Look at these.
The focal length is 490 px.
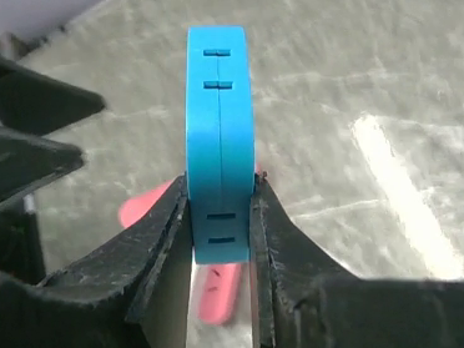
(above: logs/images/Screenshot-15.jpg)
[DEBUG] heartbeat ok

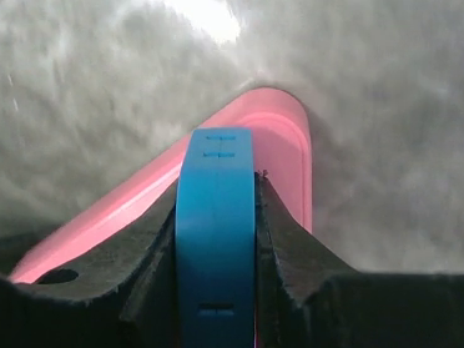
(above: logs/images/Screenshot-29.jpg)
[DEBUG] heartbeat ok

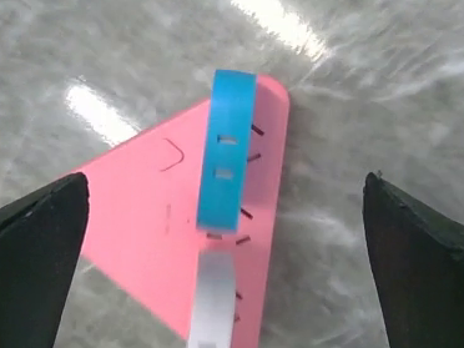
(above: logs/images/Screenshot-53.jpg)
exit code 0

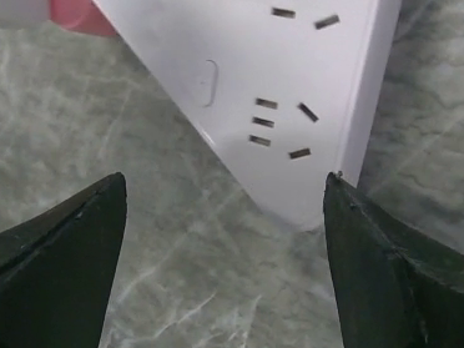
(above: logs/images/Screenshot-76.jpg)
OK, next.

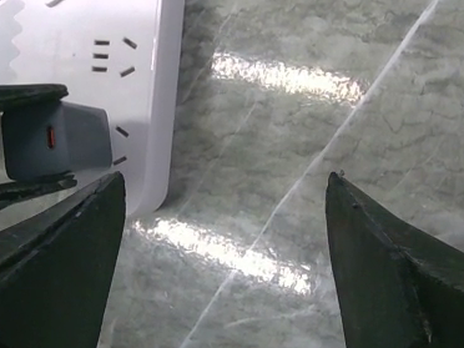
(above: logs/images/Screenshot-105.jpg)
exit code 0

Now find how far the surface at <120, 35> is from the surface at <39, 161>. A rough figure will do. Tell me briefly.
They're about 76 mm apart.
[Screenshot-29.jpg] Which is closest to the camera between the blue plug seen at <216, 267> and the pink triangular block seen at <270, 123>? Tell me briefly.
Going with the blue plug.
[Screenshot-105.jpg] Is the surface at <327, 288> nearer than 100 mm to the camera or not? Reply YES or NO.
NO
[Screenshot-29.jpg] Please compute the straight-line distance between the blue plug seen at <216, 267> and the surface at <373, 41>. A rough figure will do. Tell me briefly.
That's roughly 93 mm.
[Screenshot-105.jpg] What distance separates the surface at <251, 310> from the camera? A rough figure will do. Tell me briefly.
It's roughly 238 mm from the lens.
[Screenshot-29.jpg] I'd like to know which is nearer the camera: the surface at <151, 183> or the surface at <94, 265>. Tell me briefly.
It looks like the surface at <94, 265> is nearer.
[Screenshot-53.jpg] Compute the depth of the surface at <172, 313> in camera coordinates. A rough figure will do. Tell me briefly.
It's 254 mm away.
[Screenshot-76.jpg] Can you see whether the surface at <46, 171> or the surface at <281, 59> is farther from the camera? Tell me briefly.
The surface at <46, 171> sits farther back.
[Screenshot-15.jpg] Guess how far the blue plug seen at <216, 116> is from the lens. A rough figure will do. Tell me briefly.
Depth: 118 mm.
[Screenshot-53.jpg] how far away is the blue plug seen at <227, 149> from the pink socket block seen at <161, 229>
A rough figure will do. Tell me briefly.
Somewhere around 81 mm.
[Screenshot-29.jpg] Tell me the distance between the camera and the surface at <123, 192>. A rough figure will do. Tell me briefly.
It's about 175 mm away.
